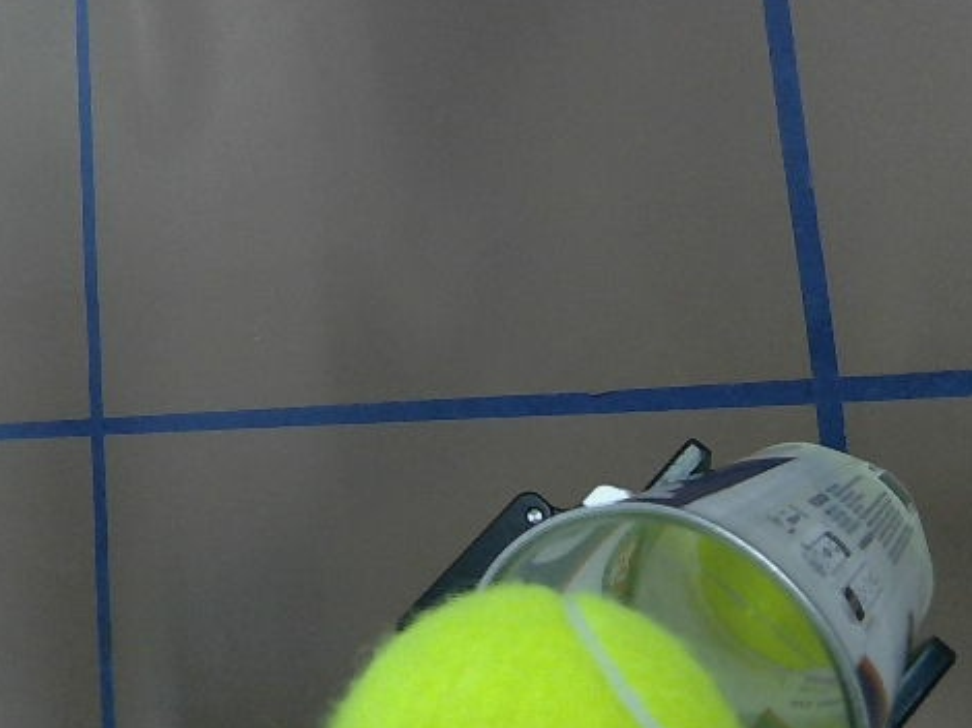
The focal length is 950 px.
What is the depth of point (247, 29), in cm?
52.3
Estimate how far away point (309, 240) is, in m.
0.498
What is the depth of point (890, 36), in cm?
37.6
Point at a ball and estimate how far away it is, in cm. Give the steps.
Position in the image: (534, 691)
Opposite edges: (358, 675), (708, 675)
Span in pixels = 708 - 358 = 350 px
Actual span ≈ 5.0 cm
Distance from the camera = focal length * actual span / span in pixels = 950 * 5.0 / 350 = 13.6 cm
